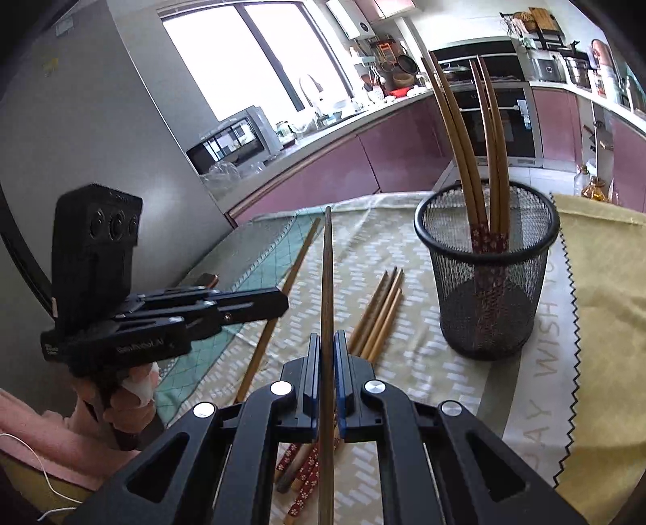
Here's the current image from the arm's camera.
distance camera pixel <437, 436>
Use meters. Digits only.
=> 0.061
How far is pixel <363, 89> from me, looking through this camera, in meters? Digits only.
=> 1.754
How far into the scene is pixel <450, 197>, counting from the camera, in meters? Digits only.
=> 0.147
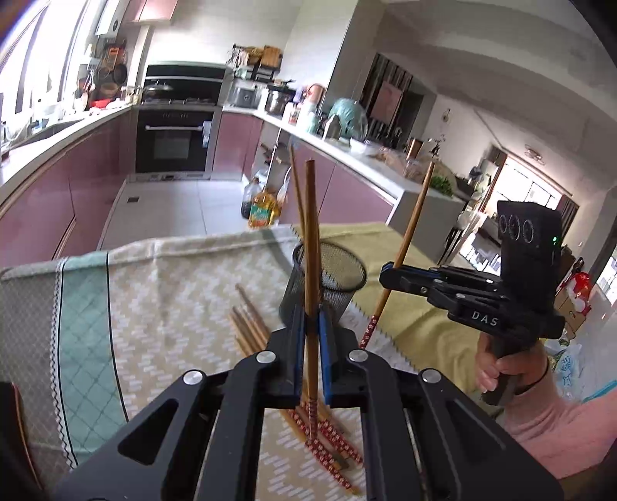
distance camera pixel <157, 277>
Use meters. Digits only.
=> 0.277
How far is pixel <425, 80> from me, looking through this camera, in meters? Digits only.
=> 3.140
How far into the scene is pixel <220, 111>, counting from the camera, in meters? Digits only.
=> 1.873
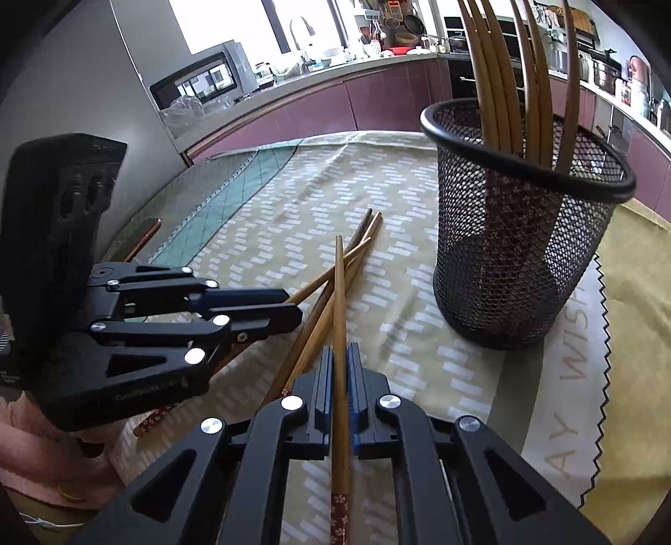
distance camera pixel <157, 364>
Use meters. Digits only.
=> 0.079
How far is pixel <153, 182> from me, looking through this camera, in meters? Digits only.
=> 0.411
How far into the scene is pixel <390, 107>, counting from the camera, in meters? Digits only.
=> 1.143
